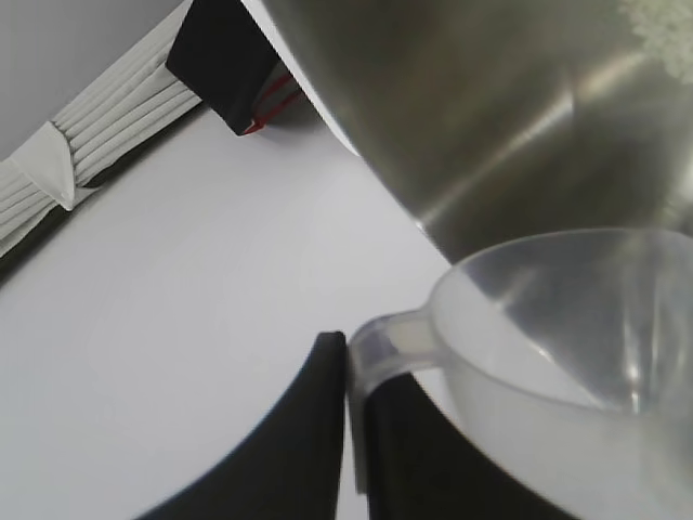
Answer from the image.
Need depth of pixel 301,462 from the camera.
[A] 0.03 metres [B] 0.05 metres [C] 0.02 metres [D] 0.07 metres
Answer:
D
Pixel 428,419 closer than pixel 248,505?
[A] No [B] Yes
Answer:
A
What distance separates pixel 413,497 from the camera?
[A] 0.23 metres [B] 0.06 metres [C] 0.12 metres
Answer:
B
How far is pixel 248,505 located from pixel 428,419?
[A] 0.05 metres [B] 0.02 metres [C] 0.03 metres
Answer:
C
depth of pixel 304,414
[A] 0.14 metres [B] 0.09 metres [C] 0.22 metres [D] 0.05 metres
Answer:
B
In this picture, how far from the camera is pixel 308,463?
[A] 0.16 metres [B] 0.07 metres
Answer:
B
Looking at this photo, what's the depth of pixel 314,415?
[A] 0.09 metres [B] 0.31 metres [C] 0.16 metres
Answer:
A
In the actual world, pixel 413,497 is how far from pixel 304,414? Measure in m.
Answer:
0.03 metres.
